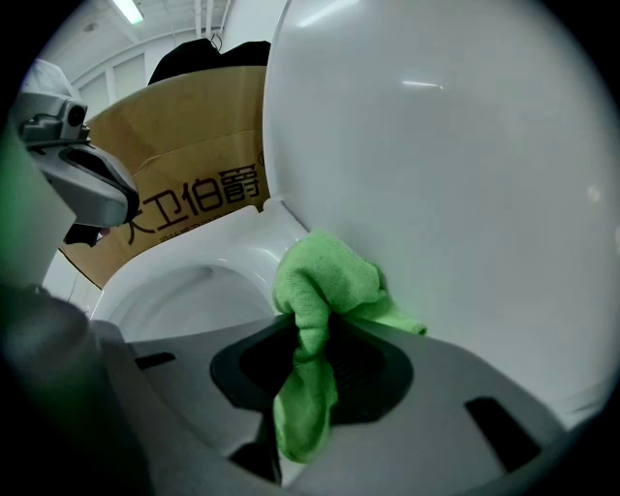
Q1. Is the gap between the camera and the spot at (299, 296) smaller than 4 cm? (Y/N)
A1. N

